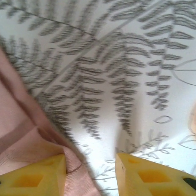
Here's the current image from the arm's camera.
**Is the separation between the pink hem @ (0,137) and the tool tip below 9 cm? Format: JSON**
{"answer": true}

